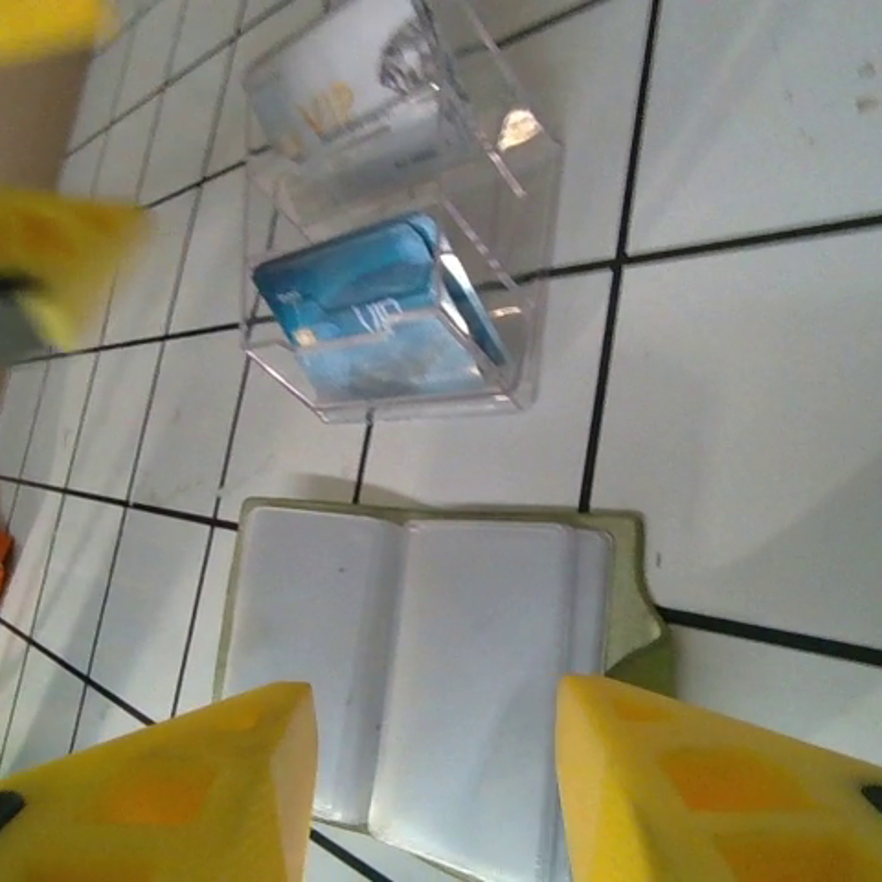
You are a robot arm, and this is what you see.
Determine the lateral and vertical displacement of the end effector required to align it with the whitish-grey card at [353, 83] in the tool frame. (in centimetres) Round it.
2 to the left / 7 up
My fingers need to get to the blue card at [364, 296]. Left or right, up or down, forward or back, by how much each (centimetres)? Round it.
2 to the left / 1 up / 17 forward
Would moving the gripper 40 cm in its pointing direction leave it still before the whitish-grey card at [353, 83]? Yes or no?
no
